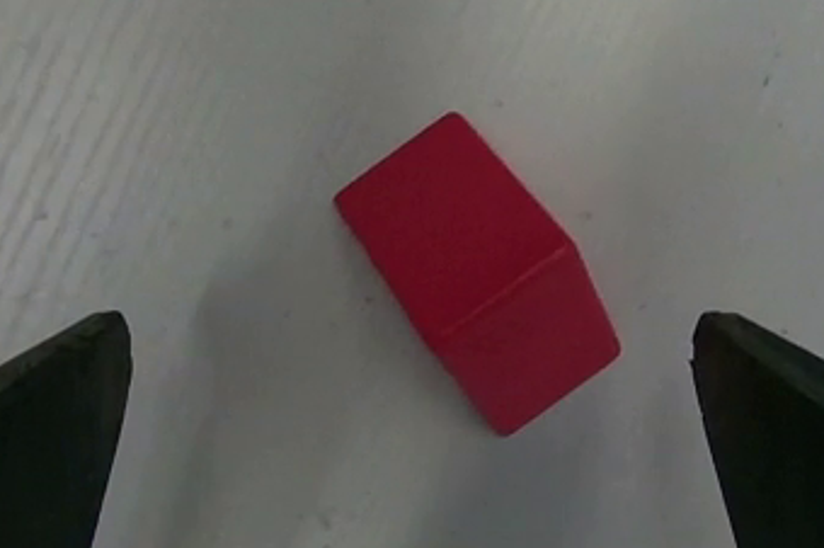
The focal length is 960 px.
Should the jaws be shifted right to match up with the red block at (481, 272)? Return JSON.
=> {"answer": true}
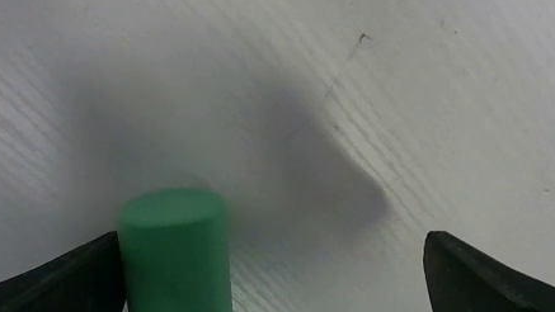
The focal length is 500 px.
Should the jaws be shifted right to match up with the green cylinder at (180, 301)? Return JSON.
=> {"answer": false}
